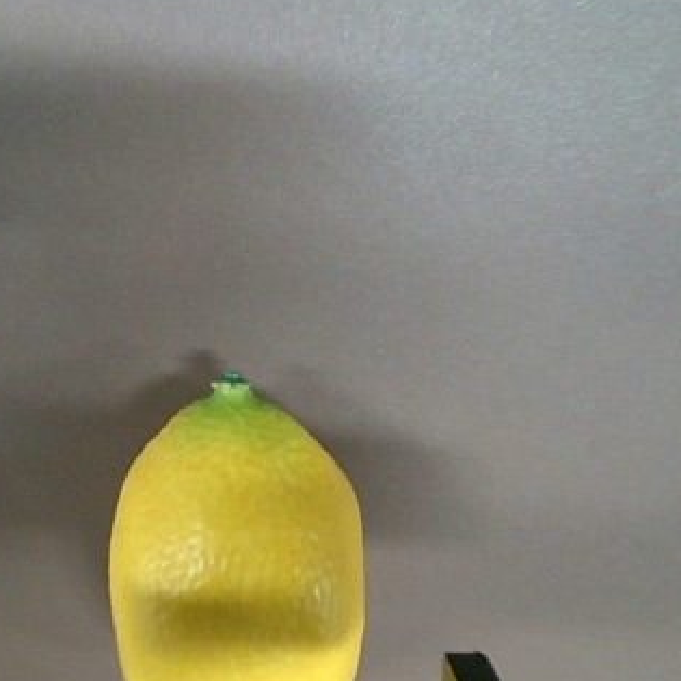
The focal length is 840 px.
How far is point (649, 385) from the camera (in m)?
0.213
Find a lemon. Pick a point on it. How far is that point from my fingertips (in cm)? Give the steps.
Where the fingertips would meet: pixel (198, 665), depth ≈ 16.4 cm
Lemon: pixel (236, 545), depth ≈ 16.8 cm
Ahead = object depth - fingertip depth = 16.8 - 16.4 = 0.4 cm
Right of the fingertips ≈ 0.7 cm
Down from the fingertips ≈ -2.3 cm
Distance = sqrt(ahead^2 + right^2 + down^2) = sqrt(0.4^2 + 0.7^2 + (-2.3)^2) = 2.4 cm
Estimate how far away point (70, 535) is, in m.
0.230
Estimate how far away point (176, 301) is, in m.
0.209
